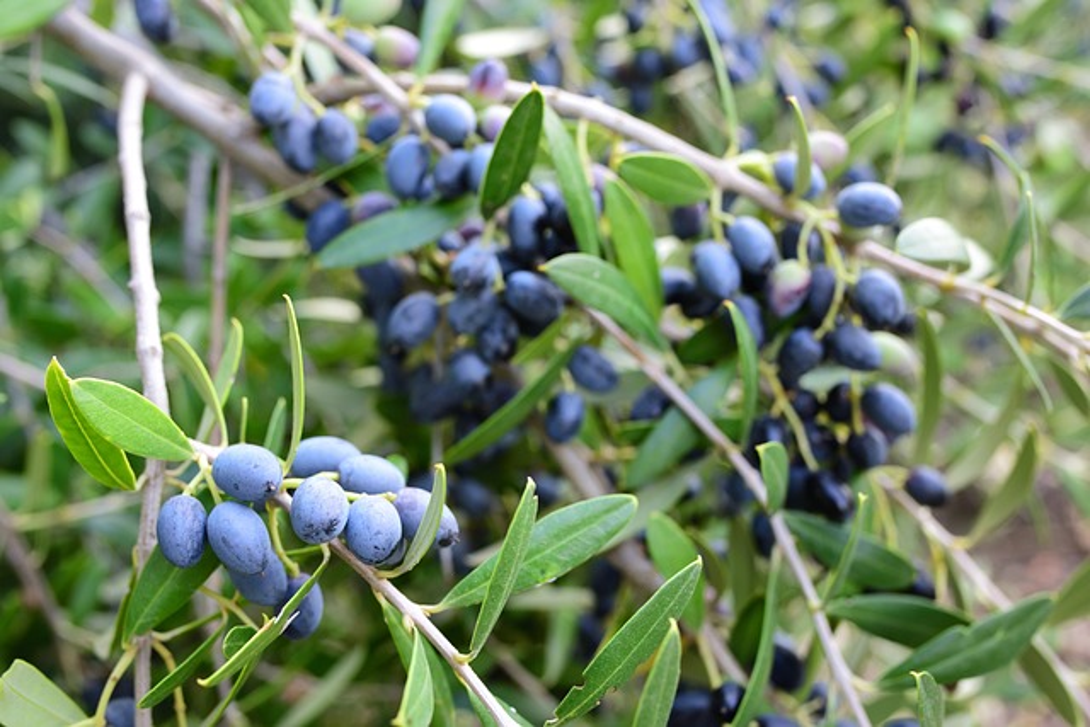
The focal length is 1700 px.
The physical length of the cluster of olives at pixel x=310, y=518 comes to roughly 6 cm.
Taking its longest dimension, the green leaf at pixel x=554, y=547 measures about 5 cm.
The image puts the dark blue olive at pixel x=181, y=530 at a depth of 34 cm.
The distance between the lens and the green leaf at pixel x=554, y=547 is 37 cm.
